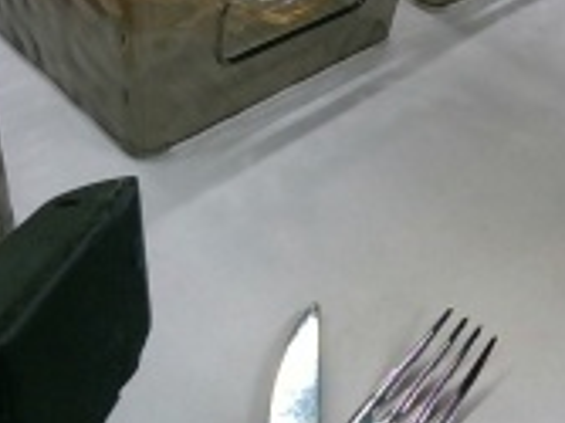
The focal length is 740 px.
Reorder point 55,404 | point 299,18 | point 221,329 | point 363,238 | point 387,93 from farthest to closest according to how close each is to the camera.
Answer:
point 387,93
point 299,18
point 363,238
point 221,329
point 55,404

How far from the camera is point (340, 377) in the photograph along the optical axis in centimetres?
23.0

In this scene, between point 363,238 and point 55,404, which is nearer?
point 55,404

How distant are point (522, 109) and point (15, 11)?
0.221 meters

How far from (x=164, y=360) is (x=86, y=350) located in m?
0.149

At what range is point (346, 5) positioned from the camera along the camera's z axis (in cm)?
31.9

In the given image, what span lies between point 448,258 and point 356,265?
35mm

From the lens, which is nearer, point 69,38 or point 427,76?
point 69,38

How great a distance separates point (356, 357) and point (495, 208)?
92 millimetres

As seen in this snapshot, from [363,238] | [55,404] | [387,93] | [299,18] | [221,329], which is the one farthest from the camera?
[387,93]

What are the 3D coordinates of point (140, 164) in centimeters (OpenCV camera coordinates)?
(-5.2, -1.8, 28.0)

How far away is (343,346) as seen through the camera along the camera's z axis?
237 millimetres

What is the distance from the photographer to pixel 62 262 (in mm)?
78

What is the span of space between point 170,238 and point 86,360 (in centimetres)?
17.7

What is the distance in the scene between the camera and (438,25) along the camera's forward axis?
36.9cm

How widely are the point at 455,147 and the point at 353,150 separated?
0.149 feet

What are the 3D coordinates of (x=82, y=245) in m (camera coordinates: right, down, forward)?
(-0.021, 0.003, 0.082)

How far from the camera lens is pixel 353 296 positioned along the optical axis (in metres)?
0.251

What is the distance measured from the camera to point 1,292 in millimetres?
72

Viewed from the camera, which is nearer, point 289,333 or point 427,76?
point 289,333

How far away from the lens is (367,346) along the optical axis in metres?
0.238

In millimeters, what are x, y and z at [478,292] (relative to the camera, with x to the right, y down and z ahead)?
(70, 29, 257)

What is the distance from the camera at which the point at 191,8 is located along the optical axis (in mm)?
242
